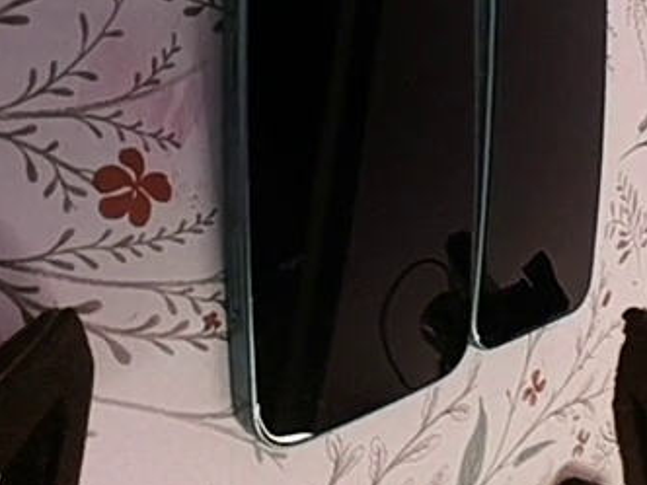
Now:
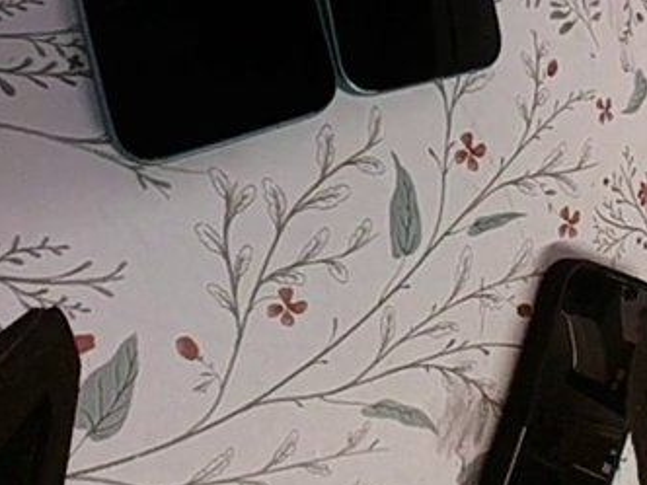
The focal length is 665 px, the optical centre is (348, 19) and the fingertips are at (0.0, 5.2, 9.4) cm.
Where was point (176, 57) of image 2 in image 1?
[340, 326]
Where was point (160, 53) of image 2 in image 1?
[325, 322]
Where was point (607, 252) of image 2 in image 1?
[597, 465]
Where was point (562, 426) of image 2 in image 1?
out of view
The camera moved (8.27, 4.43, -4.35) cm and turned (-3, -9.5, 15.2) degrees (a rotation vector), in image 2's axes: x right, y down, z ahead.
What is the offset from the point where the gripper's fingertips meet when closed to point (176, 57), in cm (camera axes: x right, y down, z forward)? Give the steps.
In image 1: (340, 326)
Lens distortion: large, but it mostly cancels out here
Corrected for the turn = (340, 326) rotated by (3, 9.5, -15.2) degrees = (526, 268)
Disparity in x = 526 - 176 = 350 px
Pixels from centre = 526 - 348 = 178 px
Depth = (focal length × move right - pixels from centre × move ahead) / disparity = (665 × 8.27 - 178 × (-4.35)) / 350 = (5499.55 - (-774.3)) / 350 = 6273.85 / 350 = 17.9 cm
Right of the camera ≈ -4.8 cm
Down from the camera ≈ 1.0 cm
Offset = (right, down, depth) - fingertips = (-4.8, 1.0, 17.9) - (0.0, 5.2, 9.4) = (-4.8, -4.2, 8.5) cm
Between the fingers? no
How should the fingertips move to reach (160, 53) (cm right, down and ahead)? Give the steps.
In image 1: (325, 322)
Lens distortion: large, but it mostly cancels out here
Corrected for the turn = (325, 322) rotated by (3, 9.5, -15.2) degrees = (510, 267)
Disparity in x = 510 - 160 = 350 px
Pixels from centre = 510 - 348 = 162 px
Depth = (focal length × move right - pixels from centre × move ahead) / disparity = (665 × 8.27 - 162 × (-4.35)) / 350 = (5499.55 - (-704.7)) / 350 = 6204.25 / 350 = 17.7 cm
Right of the camera = (x - centre x) × depth / focal length = (160 - 348) × 17.7 / 665 = -5.0 cm
Down from the camera = (y - centre y) × depth / focal length = (53 - 19) × 17.7 / 665 = 0.9 cm
Offset = (right, down, depth) - fingertips = (-5.0, 0.9, 17.7) - (0.0, 5.2, 9.4) = (-5.0, -4.3, 8.3) cm
Between the fingers? no
